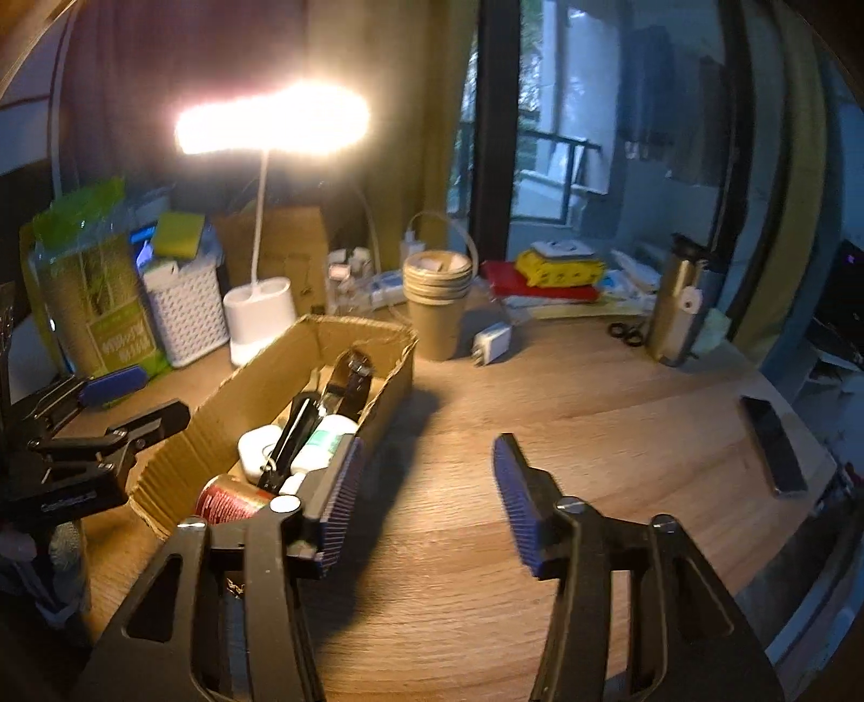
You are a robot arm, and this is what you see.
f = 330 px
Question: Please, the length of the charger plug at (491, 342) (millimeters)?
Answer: around 58 mm

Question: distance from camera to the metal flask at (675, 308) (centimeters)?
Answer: around 32.9 cm

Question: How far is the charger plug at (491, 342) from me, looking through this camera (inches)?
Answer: around 14.7 in

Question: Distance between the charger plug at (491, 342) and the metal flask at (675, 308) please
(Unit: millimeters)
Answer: around 246 mm

